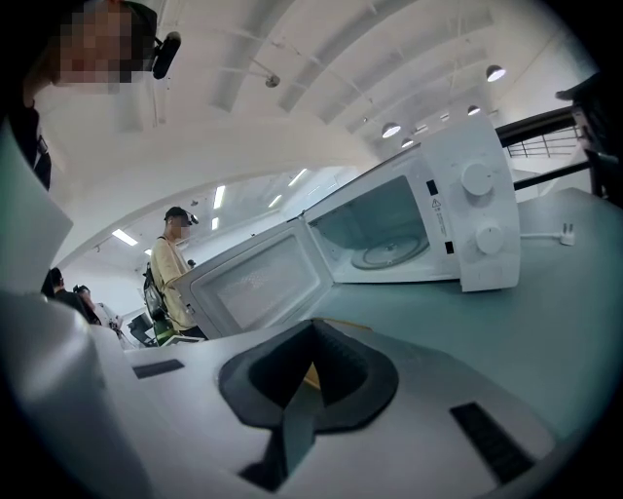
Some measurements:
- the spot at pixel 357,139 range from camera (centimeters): 501.2
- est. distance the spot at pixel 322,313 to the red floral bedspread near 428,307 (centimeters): Not in view
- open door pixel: 258,277
